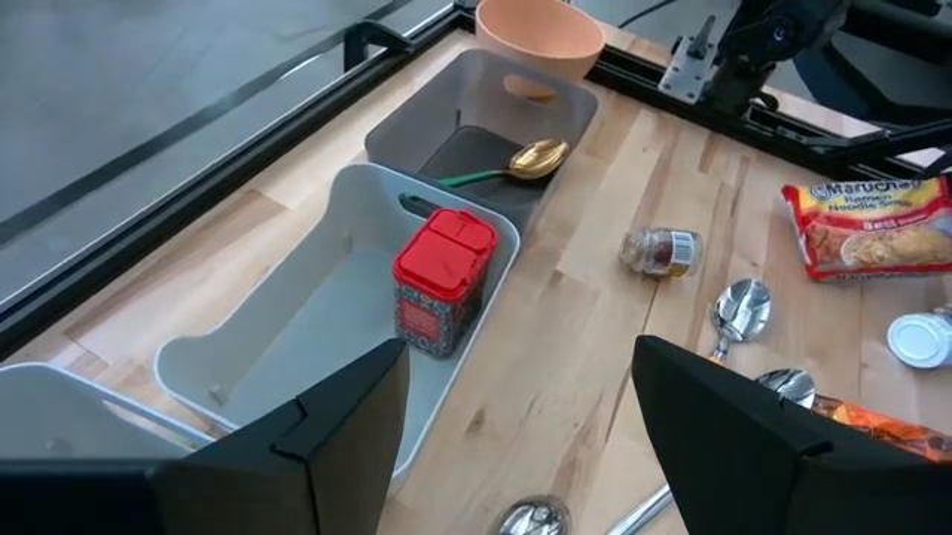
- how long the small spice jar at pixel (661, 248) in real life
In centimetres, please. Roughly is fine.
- I'd put the small spice jar at pixel (661, 248) at 7 cm.
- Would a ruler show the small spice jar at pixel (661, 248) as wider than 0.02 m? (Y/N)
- Y
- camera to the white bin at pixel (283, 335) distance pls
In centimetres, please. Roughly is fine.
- The depth is 34 cm.
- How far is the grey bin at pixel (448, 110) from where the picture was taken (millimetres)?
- Its depth is about 481 mm.
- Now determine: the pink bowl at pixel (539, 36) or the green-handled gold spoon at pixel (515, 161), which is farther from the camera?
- The farther one is the pink bowl.
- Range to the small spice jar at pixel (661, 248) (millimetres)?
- Depth: 407 mm.
